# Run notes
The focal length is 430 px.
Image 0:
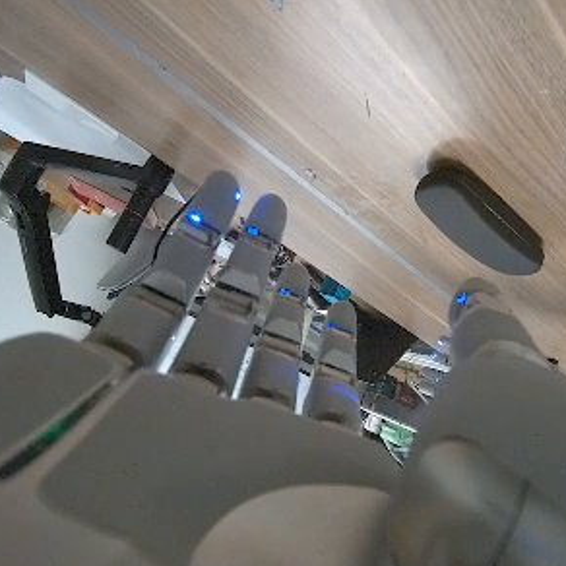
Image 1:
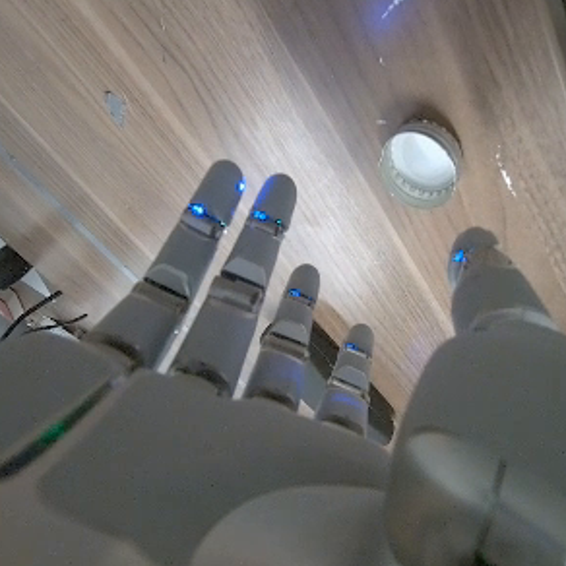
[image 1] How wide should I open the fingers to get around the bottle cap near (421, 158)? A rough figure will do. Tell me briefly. Probably around 4cm.
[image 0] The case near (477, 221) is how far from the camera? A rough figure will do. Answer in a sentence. It's about 41cm away.
